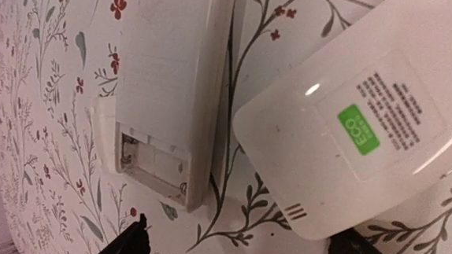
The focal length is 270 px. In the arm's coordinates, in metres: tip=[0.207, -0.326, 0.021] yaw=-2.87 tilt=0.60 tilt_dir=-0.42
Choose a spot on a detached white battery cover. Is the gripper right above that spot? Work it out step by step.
Detached white battery cover: pixel (383, 112)
Going straight down, the gripper lands at: (259, 216)
Error right in the image ≈ 0.046 m
Error up in the image ≈ 0.050 m
Image right, in the arm's axes = (cos(yaw), sin(yaw)) = (cos(-2.87), sin(-2.87)) = (-0.963, -0.268)
Image up, in the arm's axes = (-sin(yaw), cos(yaw)) = (0.268, -0.963)
Move = error right * image right + error up * image up = 0.046 * (-0.963, -0.268) + 0.050 * (0.268, -0.963) = (-0.031, -0.060) m
Target = tip + move = (0.207, -0.326) + (-0.031, -0.060) = (0.176, -0.386) m
Distance to move = sqrt((-0.031)^2 + (-0.060)^2) = 0.068 m
Lined up (within 0.02 m)? 0.068 >= 0.02, so no
